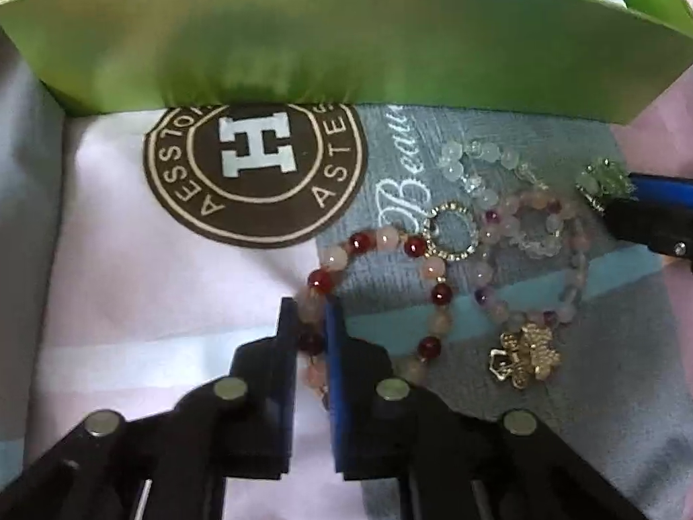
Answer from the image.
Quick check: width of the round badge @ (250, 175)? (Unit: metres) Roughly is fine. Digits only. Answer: 0.08
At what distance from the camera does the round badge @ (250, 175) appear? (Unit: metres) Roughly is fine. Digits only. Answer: 0.14
